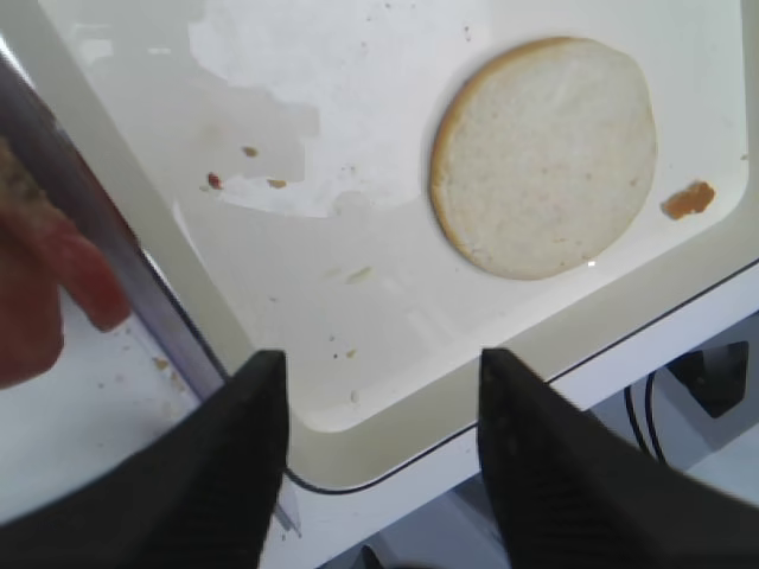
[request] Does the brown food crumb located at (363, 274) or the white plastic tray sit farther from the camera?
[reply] the brown food crumb
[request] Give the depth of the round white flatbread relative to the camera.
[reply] Roughly 21.9 centimetres.
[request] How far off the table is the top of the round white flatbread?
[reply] It reaches 1.5 centimetres.
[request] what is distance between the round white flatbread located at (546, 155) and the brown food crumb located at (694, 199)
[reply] Somewhere around 9.0 centimetres.
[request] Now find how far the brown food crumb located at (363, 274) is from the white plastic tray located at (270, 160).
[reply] ~5.7 centimetres
